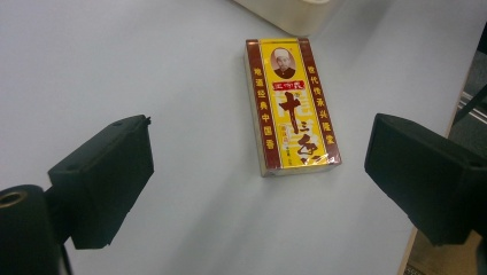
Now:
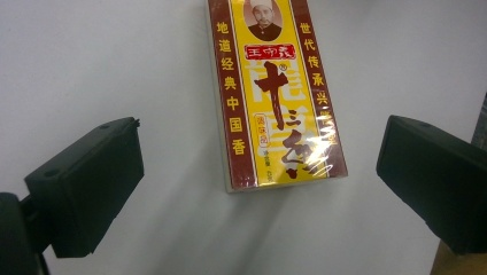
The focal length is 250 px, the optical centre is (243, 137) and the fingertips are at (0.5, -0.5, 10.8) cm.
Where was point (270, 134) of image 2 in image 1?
[289, 136]
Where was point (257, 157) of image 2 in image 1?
[282, 150]
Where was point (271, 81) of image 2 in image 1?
[289, 104]
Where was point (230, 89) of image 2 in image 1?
[263, 109]
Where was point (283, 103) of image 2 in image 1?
[297, 117]
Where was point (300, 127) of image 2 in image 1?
[309, 132]
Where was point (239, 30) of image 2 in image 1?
[268, 72]
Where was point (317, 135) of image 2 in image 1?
[320, 137]
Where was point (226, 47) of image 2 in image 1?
[260, 83]
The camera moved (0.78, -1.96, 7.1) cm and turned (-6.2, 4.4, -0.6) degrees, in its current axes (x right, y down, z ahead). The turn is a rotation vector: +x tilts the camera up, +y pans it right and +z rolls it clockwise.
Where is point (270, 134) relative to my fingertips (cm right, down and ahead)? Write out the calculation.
Same point in image 1: (289, 136)
Lens distortion: small
Corrected for the turn = (289, 136) rotated by (6.2, -4.4, 0.6) degrees = (270, 109)
Shift in y = 109 - 134 = -25 px
Pixels from centre = 109 - 137 = -28 px
Depth = (focal length · move down - pixels from centre · move ahead) / shift = (250 · (-1.96) - (-28) · 7.1) / (-25) = (-490 - (-198.8)) / (-25) = -291.2 / (-25) = 11.6 cm
Right of the camera = (x - centre x) · depth / focal length = (270 - 243) · 11.6 / 250 = 1.3 cm
Down from the camera = (y - centre y) · depth / focal length = (134 - 137) · 11.6 / 250 = -0.1 cm
Offset = (right, down, depth) - fingertips = (1.3, -0.1, 11.6) - (0.5, -0.5, 10.8) = (0.8, 0.4, 0.8) cm
Between the fingers? maybe
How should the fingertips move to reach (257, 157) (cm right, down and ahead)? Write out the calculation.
Same point in image 1: (282, 150)
Lens distortion: small
Corrected for the turn = (282, 150) rotated by (6.2, -4.4, 0.6) degrees = (263, 123)
Shift in y = 123 - 157 = -34 px
Pixels from centre = 123 - 137 = -14 px
Depth = (focal length · move down - pixels from centre · move ahead) / shift = (250 · (-1.96) - (-14) · 7.1) / (-34) = (-490 - (-99.4)) / (-34) = -390.6 / (-34) = 11.5 cm
Right of the camera = (x - centre x) · depth / focal length = (257 - 243) · 11.5 / 250 = 0.6 cm
Down from the camera = (y - centre y) · depth / focal length = (157 - 137) · 11.5 / 250 = 0.9 cm
Offset = (right, down, depth) - fingertips = (0.6, 0.9, 11.5) - (0.5, -0.5, 10.8) = (0.1, 1.4, 0.7) cm
Between the fingers? maybe
